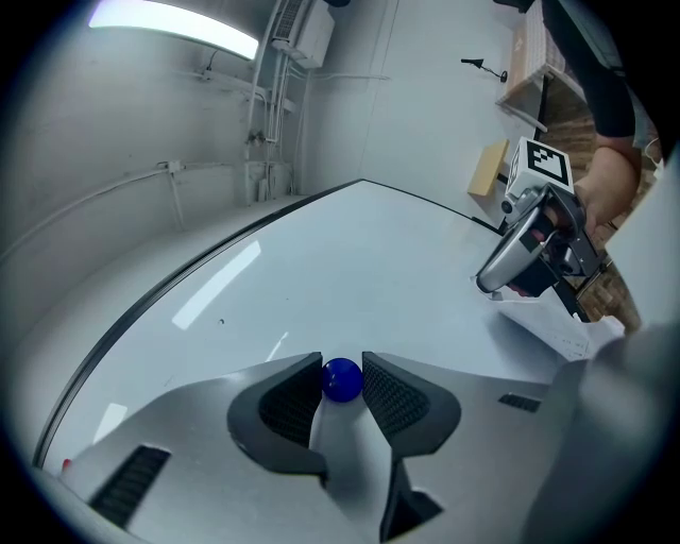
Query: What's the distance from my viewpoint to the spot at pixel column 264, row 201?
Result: 1.88 m.
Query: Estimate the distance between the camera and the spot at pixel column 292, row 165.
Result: 2.11 m.
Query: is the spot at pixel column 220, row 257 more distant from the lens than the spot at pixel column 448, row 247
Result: No.
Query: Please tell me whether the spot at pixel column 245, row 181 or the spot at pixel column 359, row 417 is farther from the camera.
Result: The spot at pixel column 245, row 181.
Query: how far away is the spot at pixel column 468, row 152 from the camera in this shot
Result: 1.37 m.
